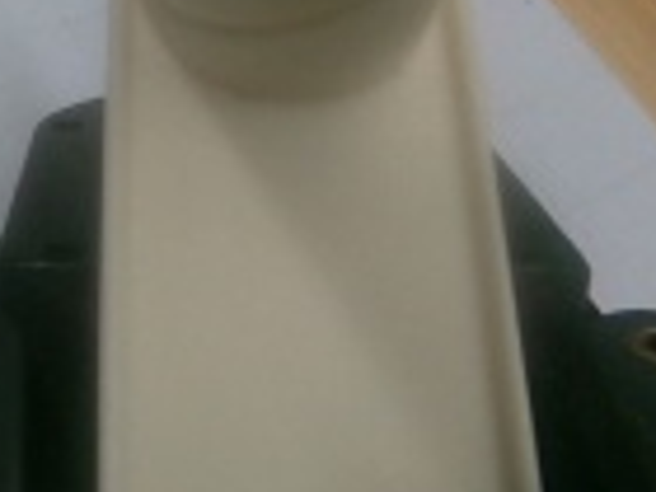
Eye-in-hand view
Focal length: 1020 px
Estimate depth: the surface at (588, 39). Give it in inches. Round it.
13 inches
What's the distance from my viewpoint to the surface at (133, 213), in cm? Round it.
8 centimeters
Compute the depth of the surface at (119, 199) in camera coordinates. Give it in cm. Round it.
8 centimeters
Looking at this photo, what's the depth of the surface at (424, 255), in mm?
82 millimeters
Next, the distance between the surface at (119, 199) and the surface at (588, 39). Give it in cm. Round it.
28 centimeters
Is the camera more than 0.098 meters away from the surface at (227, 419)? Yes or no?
No
